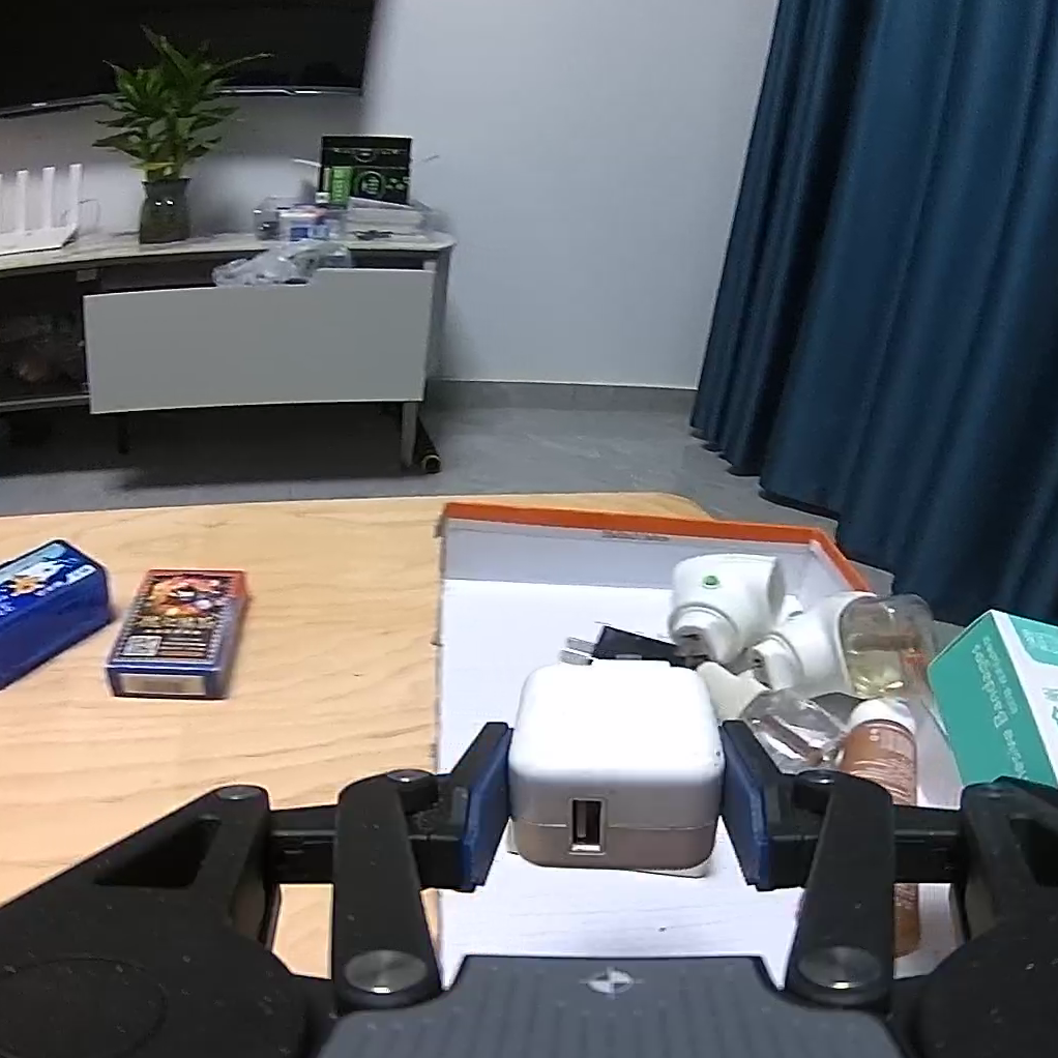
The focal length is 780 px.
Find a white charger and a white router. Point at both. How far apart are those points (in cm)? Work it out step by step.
White charger: at (616, 746), depth ≈ 13.5 cm
White router: at (24, 237), depth ≈ 112.3 cm
Gap across the image ≈ 139.1 cm
Depth gap = 112.3 − 13.5 = 98.8 cm
Distance = √(gap across the image² + depth gap²) = √(139.1² + 98.8²) = 170.6 cm
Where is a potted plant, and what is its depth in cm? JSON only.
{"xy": [167, 107], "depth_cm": 104.2}
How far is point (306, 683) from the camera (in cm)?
34.7
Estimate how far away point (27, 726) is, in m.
0.276
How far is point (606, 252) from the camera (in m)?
1.739
